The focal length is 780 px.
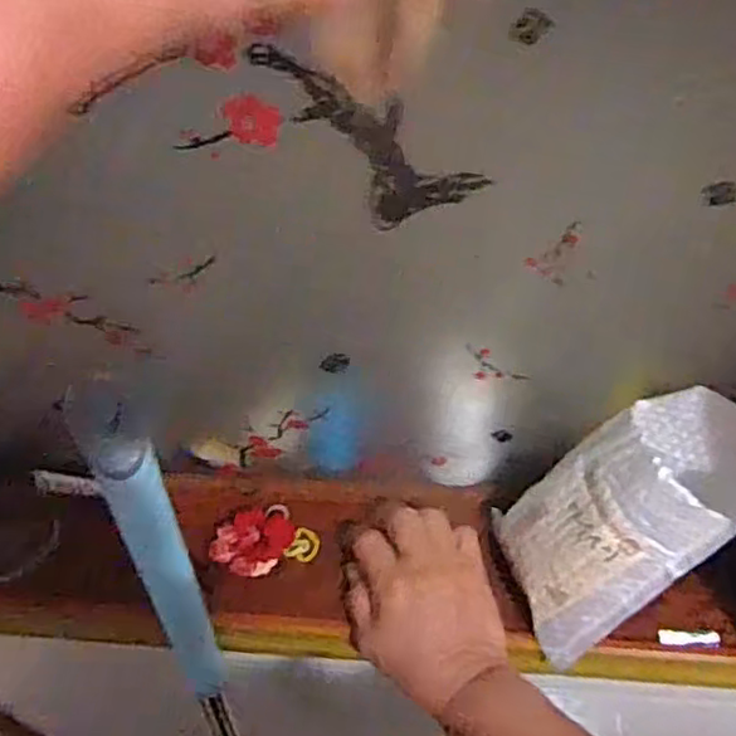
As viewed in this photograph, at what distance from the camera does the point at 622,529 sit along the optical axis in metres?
0.509

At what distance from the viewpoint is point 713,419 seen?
524mm

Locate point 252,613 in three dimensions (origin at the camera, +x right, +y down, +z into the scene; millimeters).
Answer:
(-89, 188, 602)

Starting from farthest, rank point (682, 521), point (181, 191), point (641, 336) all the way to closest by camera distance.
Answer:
point (181, 191) > point (641, 336) > point (682, 521)

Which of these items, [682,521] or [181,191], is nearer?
[682,521]

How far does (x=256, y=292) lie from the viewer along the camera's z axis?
2.075 feet

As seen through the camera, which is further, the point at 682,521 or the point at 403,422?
the point at 403,422

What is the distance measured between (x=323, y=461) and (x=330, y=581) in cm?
9.4

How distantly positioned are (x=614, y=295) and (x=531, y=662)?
27.5 cm

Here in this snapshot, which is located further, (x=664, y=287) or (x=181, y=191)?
(x=181, y=191)

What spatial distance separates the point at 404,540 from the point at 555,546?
0.347 feet

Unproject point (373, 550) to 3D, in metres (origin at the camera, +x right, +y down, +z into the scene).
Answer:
(0.003, 0.133, 0.576)

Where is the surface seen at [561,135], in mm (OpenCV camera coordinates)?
(128, -154, 518)

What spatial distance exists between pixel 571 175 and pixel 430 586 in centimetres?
29.9

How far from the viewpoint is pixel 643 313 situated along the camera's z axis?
1.775 feet

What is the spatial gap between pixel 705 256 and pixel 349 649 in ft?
1.222

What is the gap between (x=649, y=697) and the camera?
54.72 inches

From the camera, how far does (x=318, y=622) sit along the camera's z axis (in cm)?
60.1

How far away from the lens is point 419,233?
0.586 meters

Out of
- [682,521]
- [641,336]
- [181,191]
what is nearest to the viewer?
[682,521]

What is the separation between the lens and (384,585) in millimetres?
562

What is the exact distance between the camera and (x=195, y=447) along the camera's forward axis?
639mm

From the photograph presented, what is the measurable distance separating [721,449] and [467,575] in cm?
19.2
